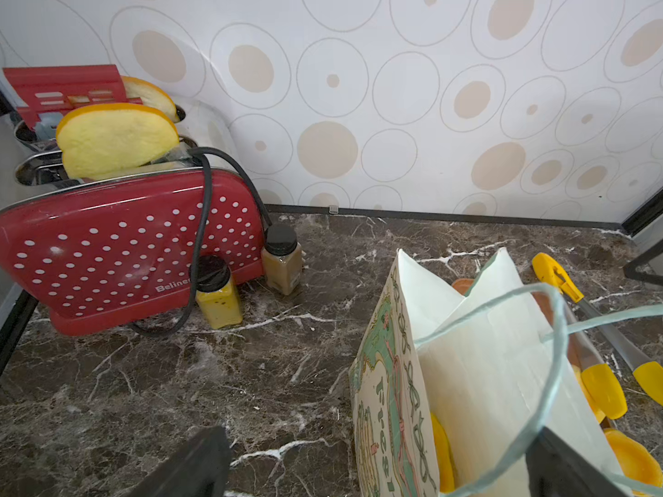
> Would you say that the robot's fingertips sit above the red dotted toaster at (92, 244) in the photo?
No.
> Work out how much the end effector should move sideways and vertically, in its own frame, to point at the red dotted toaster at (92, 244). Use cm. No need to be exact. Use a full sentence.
The sideways and vertical offset from the gripper's axis to the red dotted toaster at (92, 244) is 28 centimetres left and 3 centimetres down.
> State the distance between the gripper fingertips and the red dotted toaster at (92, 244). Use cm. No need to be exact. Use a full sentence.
The distance separating the red dotted toaster at (92, 244) from the fingertips is 36 centimetres.
